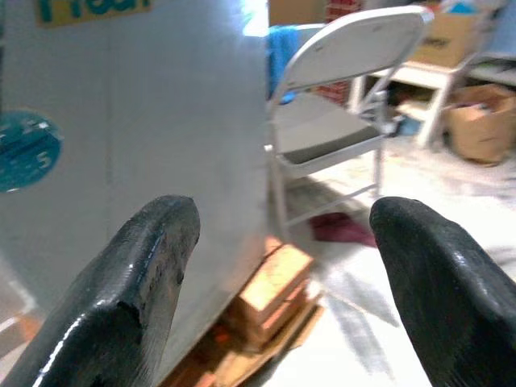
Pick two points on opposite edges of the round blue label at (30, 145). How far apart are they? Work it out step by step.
Real span ≈ 6.3 cm
Edge pixels: (30, 111), (30, 184)
Span in the image = 184 - 111 = 73 px
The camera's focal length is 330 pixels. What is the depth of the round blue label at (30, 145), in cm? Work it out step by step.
Depth = focal length * real span / span in the image = 330 * 6.3 / 73 = 28.5 cm
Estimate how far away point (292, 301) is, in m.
0.811
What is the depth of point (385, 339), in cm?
84.3
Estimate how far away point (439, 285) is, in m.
0.066
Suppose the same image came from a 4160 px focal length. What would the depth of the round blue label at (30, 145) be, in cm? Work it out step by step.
Depth = focal length * real span / span in the image = 4160 * 6.3 / 73 = 359.0 cm
